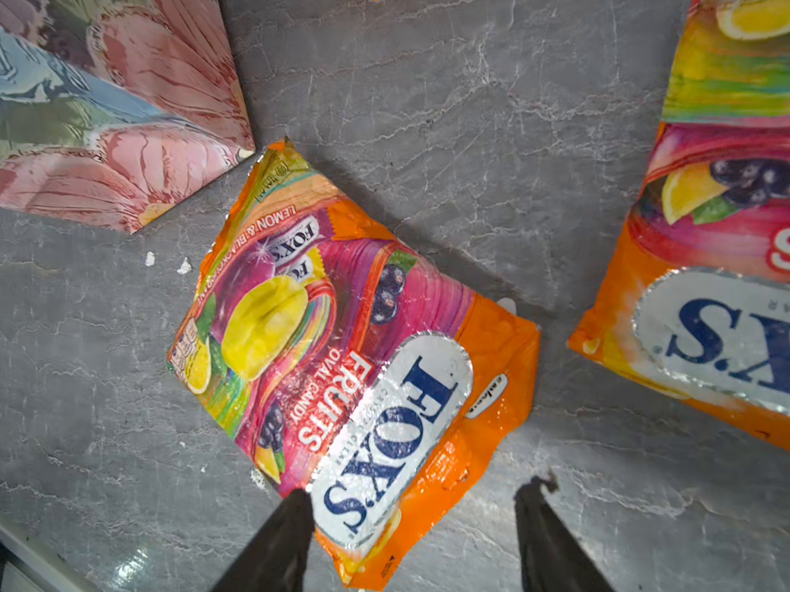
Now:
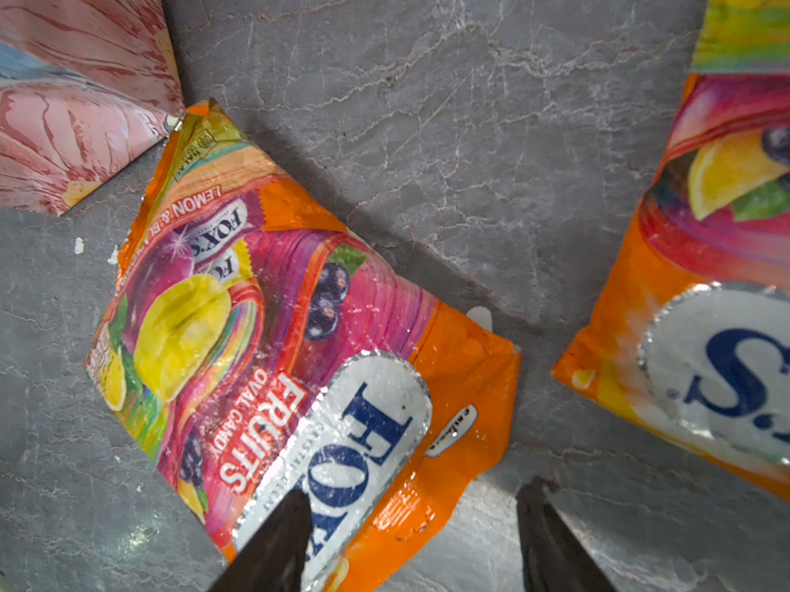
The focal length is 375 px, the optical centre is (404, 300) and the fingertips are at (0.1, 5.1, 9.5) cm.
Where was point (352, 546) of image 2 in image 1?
[405, 496]
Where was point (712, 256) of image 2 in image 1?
[680, 249]
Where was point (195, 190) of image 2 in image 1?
[274, 209]
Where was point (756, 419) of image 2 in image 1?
[716, 363]
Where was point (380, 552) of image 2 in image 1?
[428, 501]
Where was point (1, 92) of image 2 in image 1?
[114, 133]
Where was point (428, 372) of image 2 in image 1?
[469, 347]
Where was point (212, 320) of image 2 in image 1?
[292, 312]
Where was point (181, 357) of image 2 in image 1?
[266, 342]
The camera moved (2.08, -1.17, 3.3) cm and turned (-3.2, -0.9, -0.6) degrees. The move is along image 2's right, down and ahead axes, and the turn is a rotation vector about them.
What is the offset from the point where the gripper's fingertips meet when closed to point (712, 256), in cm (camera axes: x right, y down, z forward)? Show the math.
Same point in image 1: (680, 249)
Lens distortion: small
With the camera's turn undone = (680, 249) rotated by (3.2, 0.9, 0.6) degrees = (692, 230)
Parallax in y = 230 − 256 = -26 px
Pixels from centre = 230 − 300 = -70 px
Depth = (focal length × move down − pixels from centre × move ahead) ÷ parallax = (375 × (-1.17) − (-70) × 3.3) ÷ (-26) = (-438.75 − (-231)) ÷ (-26) = -207.75 ÷ (-26) = 8.0 cm
Right of the camera = (x − centre x) × depth ÷ focal length = (712 − 404) × 8.0 ÷ 375 = 6.6 cm
Down from the camera = (y − centre y) × depth ÷ focal length = (256 − 300) × 8.0 ÷ 375 = -0.9 cm
Offset = (right, down, depth) − fingertips = (6.6, -0.9, 8.0) − (0.1, 5.1, 9.5) = (6.5, -6.0, -1.5) cm
Would the fingertips close on that exact spot? no
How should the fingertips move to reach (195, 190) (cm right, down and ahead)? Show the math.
Same point in image 1: (274, 209)
Lens distortion: small
With the camera's turn undone = (274, 209) rotated by (3.2, 0.9, 0.6) degrees = (280, 186)
Parallax in x = 280 − 195 = 85 px
Pixels from centre = 280 − 404 = -124 px
Depth = (focal length × move right − pixels from centre × move ahead) ÷ parallax = (375 × 2.08 − (-124) × 3.3) ÷ 85 = (780 − (-409.2)) ÷ 85 = 1189.2 ÷ 85 = 14.0 cm
Right of the camera ≈ -7.8 cm
Down from the camera ≈ -3.8 cm
Offset = (right, down, depth) − fingertips = (-7.8, -3.8, 14.0) − (0.1, 5.1, 9.5) = (-7.9, -8.9, 4.5) cm
Would the fingertips close on that exact spot? no
